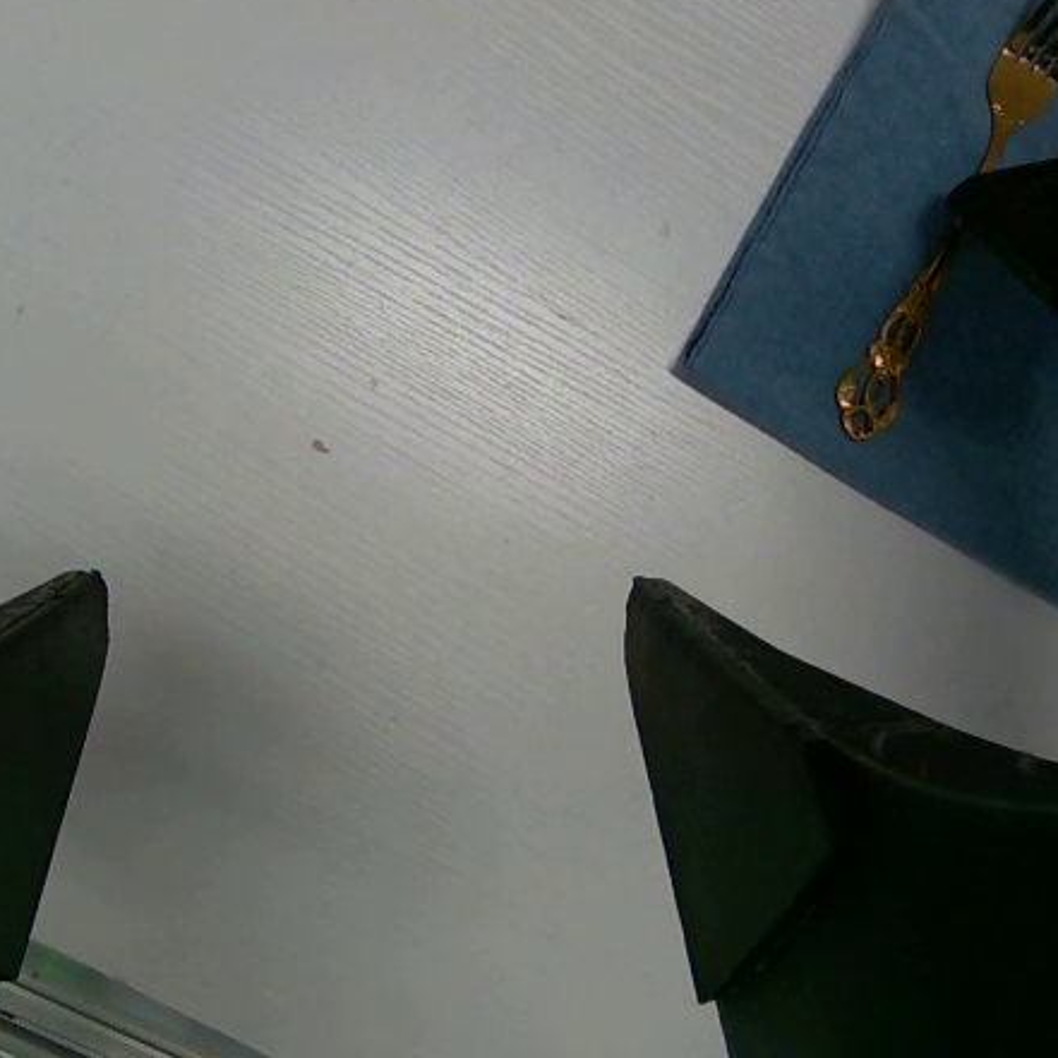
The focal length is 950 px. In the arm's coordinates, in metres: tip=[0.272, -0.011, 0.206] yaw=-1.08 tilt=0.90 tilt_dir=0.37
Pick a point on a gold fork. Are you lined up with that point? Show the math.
Gold fork: pixel (1040, 56)
Spot straight below the gripper: (302, 538)
Offset right in the picture ≈ 0.280 m
Offset up in the picture ≈ 0.186 m
Picture right, in the arm's axes = (cos(yaw), sin(yaw)) = (cos(-1.08), sin(-1.08)) = (0.471, -0.882)
Picture up, in the arm's axes = (-sin(yaw), cos(yaw)) = (0.882, 0.471)
Move = offset right · picture right + offset up · picture up = 0.280 · (0.471, -0.882) + 0.186 · (0.882, 0.471) = (0.296, -0.159) m
Goal = tip + move = (0.272, -0.011) + (0.296, -0.159) = (0.568, -0.170) m
Distance to move = √(0.296² + (-0.159)²) = 0.336 m
Lined up (within 0.02 m)? 0.336 ≥ 0.02, so no
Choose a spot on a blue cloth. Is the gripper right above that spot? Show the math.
Blue cloth: pixel (1023, 452)
Spot straight below the gripper: (302, 538)
Offset right in the picture ≈ 0.281 m
Offset up in the picture ≈ 0.034 m
Picture right, in the arm's axes = (cos(yaw), sin(yaw)) = (cos(-1.08), sin(-1.08)) = (0.471, -0.882)
Picture up, in the arm's axes = (-sin(yaw), cos(yaw)) = (0.882, 0.471)
Move = offset right · picture right + offset up · picture up = 0.281 · (0.471, -0.882) + 0.034 · (0.882, 0.471) = (0.162, -0.232) m
Goal = tip + move = (0.272, -0.011) + (0.162, -0.232) = (0.434, -0.243) m
Distance to move = √(0.162² + (-0.232)²) = 0.283 m
Lined up (within 0.02 m)? 0.283 ≥ 0.02, so no
